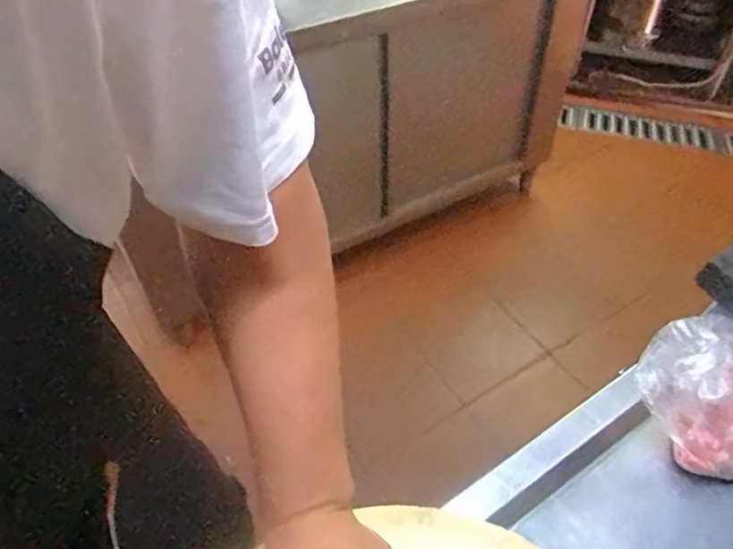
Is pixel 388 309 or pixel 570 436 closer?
pixel 570 436

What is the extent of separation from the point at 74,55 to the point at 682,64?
236.5 centimetres

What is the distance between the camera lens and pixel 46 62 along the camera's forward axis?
0.204 meters

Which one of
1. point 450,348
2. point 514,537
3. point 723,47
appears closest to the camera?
point 514,537

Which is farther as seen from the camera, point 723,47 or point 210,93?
point 723,47

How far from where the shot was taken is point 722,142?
87.09 inches

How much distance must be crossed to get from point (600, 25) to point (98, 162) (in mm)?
2429

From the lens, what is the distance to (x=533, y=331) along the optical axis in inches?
62.00

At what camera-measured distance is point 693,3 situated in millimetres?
2023

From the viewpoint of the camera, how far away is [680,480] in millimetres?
498

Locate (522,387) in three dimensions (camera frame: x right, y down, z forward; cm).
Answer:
(40.5, 29.4, 146.6)

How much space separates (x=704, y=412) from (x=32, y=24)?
55.0 centimetres

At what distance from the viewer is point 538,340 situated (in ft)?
5.113

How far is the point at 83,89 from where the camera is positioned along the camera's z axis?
22.1 centimetres

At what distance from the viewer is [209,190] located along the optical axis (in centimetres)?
30.3

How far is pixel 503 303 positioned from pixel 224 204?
141.0 centimetres

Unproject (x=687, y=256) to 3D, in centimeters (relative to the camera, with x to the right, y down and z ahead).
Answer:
(98.3, -5.6, 169.6)

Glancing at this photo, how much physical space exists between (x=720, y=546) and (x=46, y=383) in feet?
1.693

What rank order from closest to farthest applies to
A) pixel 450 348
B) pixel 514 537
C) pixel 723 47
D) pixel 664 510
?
1. pixel 514 537
2. pixel 664 510
3. pixel 450 348
4. pixel 723 47

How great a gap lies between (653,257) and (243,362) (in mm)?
1696

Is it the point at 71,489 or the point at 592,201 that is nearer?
the point at 71,489

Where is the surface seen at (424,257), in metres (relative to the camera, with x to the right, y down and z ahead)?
(0.175, -0.049, 1.708)

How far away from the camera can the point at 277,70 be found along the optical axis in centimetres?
32.2
